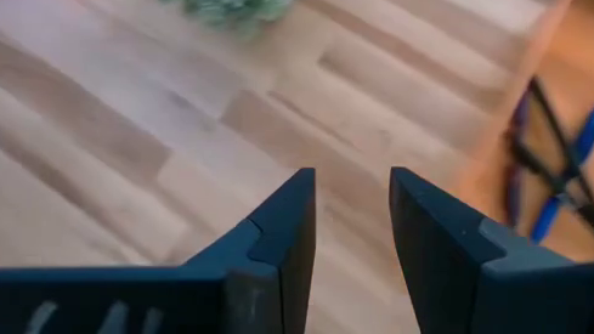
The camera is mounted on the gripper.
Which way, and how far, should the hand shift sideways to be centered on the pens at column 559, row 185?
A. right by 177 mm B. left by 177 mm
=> A
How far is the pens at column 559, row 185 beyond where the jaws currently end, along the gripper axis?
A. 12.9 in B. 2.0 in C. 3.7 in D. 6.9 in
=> D
